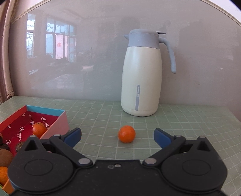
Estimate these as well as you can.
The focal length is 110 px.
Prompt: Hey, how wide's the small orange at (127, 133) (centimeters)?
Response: roughly 3.8 centimeters

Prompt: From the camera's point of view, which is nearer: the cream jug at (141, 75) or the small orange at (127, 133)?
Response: the small orange

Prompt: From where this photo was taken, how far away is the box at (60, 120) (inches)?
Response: roughly 8.9 inches

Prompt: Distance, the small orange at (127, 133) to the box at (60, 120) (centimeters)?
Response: roughly 15.0 centimeters

